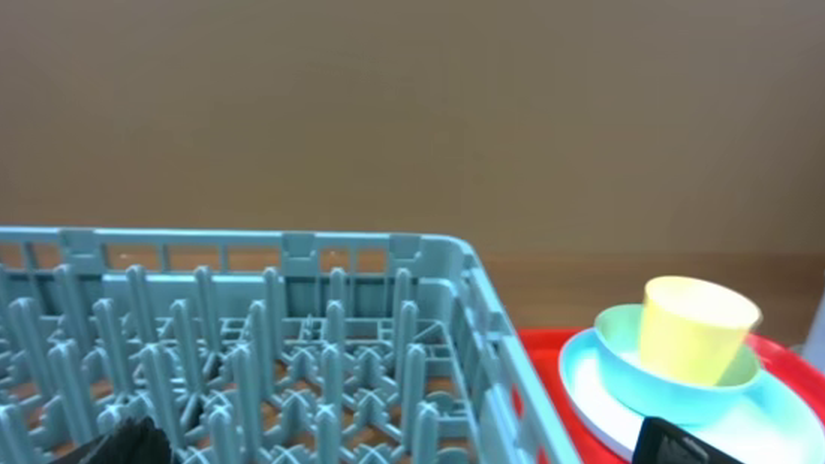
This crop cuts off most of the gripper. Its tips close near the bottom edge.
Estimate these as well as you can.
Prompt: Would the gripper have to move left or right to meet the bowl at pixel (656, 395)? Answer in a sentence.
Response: The bowl at pixel (656, 395) is positioned to the gripper's right.

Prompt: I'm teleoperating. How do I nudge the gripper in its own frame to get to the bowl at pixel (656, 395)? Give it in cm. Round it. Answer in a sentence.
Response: The fingertips will meet the bowl at pixel (656, 395) after a gripper-frame move of 18 cm right, 16 cm down and 20 cm forward.

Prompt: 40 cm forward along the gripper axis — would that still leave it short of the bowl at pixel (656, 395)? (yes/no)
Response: no

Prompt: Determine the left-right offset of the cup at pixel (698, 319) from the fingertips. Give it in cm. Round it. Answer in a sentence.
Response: Lining my fingers up with the cup at pixel (698, 319) takes a sideways move of 21 cm right.

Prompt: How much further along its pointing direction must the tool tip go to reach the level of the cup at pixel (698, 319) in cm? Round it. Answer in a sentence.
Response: The along-axis distance from the fingertips to the cup at pixel (698, 319) works out to 22 cm.

